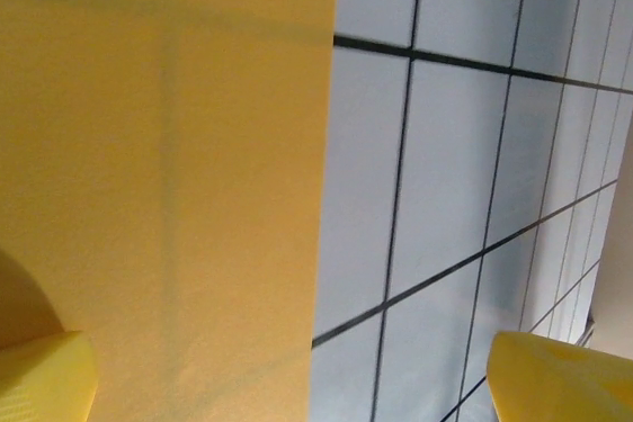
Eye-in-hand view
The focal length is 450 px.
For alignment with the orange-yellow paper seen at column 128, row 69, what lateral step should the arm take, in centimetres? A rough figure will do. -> That's 3 centimetres to the left.
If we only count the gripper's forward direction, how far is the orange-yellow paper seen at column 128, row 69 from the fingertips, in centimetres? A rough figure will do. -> That'd be 2 centimetres.
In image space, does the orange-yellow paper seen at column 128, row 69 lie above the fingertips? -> Yes.
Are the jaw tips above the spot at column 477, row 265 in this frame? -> No.
